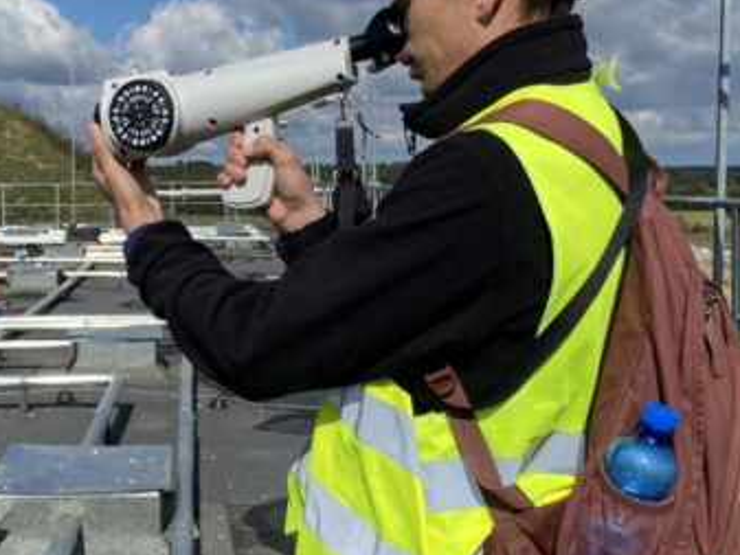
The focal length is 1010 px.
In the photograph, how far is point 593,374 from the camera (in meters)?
1.42

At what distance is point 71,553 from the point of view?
3.46 m

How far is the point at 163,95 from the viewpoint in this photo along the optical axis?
1.95 meters

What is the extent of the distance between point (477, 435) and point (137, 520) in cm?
272

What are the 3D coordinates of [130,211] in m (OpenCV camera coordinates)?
(-0.41, -0.11, 1.69)

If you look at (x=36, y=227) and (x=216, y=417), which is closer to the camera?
(x=216, y=417)

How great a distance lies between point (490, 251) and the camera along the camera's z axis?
125cm

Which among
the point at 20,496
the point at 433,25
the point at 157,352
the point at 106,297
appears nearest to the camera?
the point at 433,25

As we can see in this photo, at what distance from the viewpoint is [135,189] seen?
173 cm

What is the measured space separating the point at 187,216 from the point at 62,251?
13452mm

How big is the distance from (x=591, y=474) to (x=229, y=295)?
1.74 ft

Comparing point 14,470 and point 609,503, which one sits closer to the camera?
point 609,503

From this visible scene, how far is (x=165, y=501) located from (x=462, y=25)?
3.03 m

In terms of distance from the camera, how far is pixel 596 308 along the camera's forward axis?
1.37 m

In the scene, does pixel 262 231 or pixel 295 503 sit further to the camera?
pixel 262 231

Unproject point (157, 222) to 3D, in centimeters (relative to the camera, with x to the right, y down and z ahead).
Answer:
(-35, -9, 162)

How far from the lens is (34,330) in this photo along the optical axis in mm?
8495

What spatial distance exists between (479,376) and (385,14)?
29.8 inches

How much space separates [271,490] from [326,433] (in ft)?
12.0

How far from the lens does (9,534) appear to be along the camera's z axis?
377 cm

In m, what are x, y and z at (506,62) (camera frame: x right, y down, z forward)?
(0.19, -0.30, 1.44)

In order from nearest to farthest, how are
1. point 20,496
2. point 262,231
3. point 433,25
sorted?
point 433,25 → point 20,496 → point 262,231

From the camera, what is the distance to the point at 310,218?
76.2 inches
